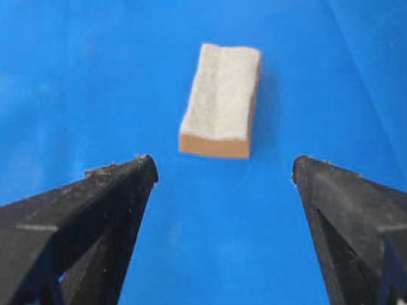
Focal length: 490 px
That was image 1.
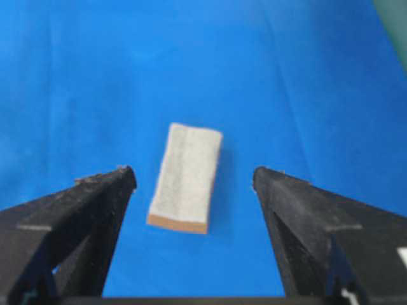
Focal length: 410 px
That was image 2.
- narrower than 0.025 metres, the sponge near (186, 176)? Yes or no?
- no
